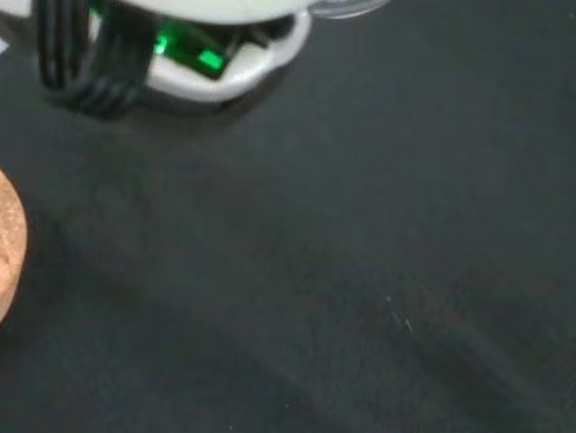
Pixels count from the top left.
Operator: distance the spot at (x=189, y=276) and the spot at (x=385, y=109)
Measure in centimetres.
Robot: My estimate is 14 cm.
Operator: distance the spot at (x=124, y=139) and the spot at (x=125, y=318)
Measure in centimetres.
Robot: My estimate is 8 cm.
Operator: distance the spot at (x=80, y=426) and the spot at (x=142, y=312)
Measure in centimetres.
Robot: My estimate is 5 cm.
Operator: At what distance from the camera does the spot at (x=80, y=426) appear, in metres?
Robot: Roughly 0.28 m from the viewpoint.
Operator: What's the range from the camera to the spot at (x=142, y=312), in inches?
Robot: It's roughly 12 in from the lens.
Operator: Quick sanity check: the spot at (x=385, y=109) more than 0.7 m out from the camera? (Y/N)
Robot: N
